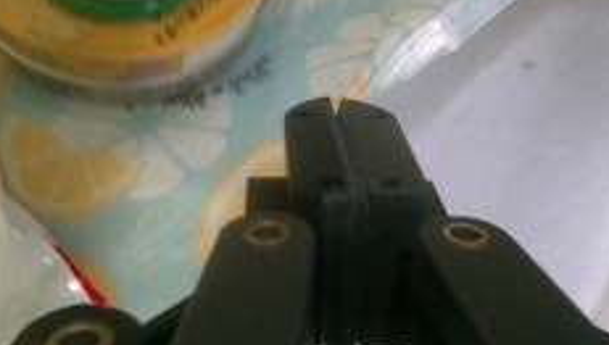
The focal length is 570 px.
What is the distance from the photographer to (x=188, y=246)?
0.13 meters

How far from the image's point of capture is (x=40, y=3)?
118 mm

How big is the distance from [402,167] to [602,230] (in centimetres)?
8.6

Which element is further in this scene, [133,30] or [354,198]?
[133,30]

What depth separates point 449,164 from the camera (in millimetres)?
147

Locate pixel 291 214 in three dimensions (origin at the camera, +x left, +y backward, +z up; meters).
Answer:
(0.002, -0.090, -0.007)

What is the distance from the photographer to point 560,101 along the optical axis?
16.0 centimetres

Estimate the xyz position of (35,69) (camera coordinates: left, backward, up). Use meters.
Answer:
(0.063, -0.133, 0.024)

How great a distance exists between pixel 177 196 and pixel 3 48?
0.159 ft

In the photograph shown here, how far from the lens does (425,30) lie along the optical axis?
15.6cm

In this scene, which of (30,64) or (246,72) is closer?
(30,64)

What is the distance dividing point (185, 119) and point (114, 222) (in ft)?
0.10

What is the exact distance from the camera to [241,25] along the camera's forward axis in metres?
0.13

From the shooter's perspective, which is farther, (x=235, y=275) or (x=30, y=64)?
(x=30, y=64)

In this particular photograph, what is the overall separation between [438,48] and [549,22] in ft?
0.12

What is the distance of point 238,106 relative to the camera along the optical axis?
0.14m

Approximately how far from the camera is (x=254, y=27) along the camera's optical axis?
5.73 inches
